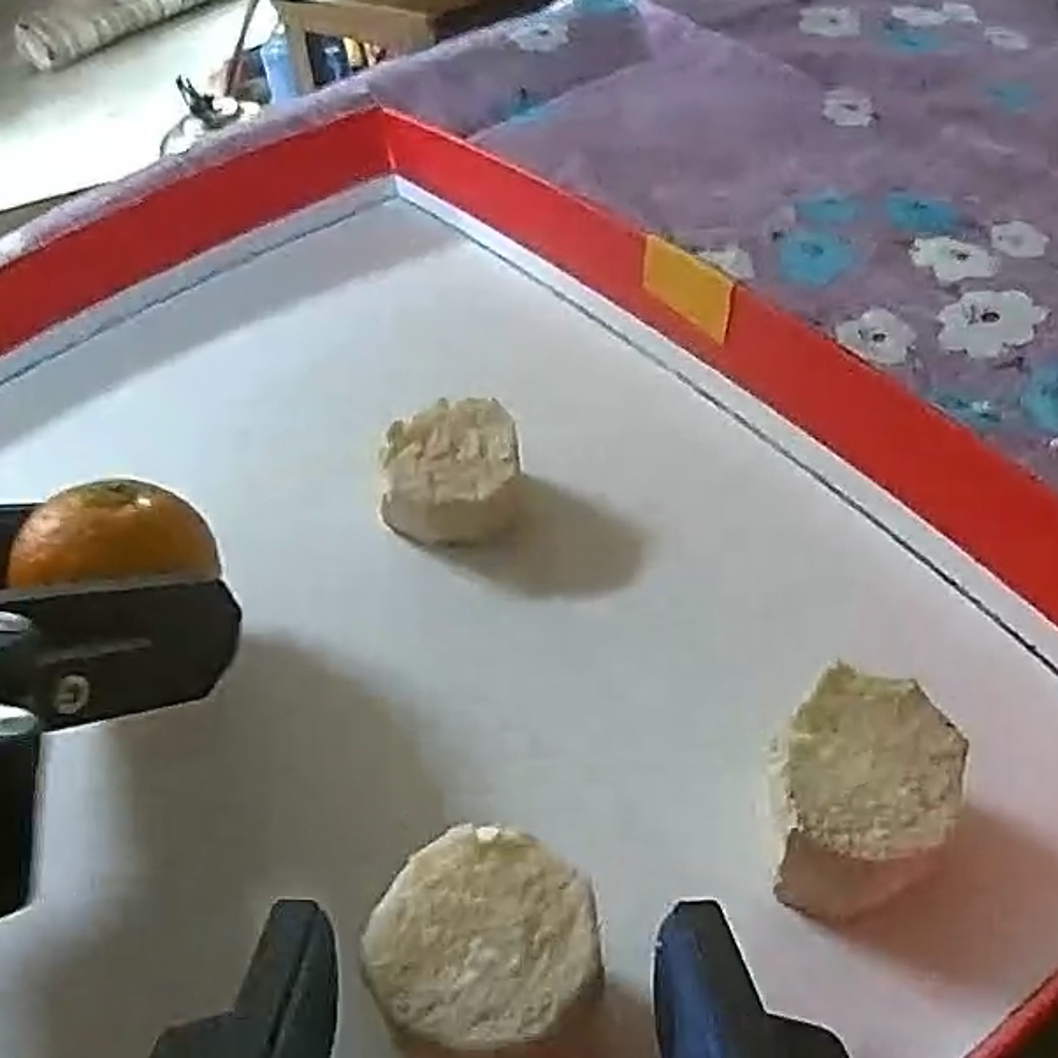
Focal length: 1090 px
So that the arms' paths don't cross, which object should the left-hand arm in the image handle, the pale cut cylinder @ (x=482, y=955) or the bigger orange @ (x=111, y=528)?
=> The bigger orange
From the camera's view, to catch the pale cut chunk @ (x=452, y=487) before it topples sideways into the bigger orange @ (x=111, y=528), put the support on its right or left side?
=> Left
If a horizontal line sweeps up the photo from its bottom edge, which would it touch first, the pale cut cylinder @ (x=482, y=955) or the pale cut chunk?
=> The pale cut cylinder
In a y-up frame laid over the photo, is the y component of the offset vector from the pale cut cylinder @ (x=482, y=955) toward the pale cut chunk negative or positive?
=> Positive
